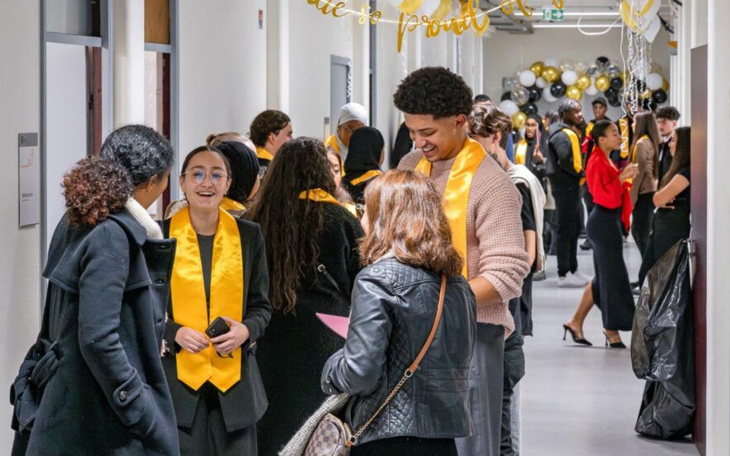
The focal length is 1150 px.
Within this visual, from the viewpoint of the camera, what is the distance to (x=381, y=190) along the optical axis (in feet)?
9.16

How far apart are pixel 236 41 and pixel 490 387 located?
495 cm

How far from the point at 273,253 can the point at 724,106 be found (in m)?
1.97

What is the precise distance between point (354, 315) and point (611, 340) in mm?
5901

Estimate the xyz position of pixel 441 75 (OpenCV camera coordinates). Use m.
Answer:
(0.22, -0.44, 3.30)

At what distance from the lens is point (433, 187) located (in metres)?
2.81

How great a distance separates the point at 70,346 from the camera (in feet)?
9.20

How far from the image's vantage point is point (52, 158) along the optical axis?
5064 millimetres

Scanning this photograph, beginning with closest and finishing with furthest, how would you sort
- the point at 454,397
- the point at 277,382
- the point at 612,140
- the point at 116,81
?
the point at 454,397, the point at 277,382, the point at 116,81, the point at 612,140

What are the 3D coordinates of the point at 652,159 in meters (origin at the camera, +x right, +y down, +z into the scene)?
(2.07, -0.50, 8.28)

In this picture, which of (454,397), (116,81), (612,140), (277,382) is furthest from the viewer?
(612,140)

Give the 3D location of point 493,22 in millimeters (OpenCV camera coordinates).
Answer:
(2424, -3890, 21705)

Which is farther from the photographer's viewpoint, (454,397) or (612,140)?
(612,140)

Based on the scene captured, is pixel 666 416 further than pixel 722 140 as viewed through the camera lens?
Yes

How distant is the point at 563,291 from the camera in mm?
11277

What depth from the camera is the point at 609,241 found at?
8.00 m

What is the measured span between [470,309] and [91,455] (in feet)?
3.24

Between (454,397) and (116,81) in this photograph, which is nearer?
(454,397)

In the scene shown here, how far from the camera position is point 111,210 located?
2.85 metres

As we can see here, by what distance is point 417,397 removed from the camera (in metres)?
2.71

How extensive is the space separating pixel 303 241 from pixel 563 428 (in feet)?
9.24

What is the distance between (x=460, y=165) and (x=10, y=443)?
1.95m

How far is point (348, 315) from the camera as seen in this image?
12.5 feet
